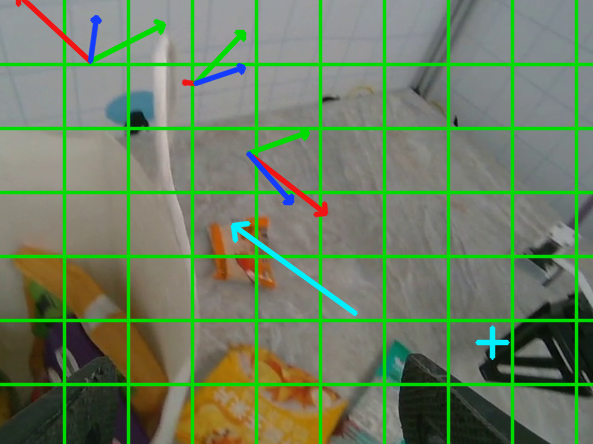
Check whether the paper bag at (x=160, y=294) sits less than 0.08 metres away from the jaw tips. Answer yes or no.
No.
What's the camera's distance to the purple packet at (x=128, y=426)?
0.265 metres.
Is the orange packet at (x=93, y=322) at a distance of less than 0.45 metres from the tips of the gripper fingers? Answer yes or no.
Yes.
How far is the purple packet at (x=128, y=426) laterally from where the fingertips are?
0.081 metres to the left.
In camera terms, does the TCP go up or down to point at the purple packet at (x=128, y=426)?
Down.
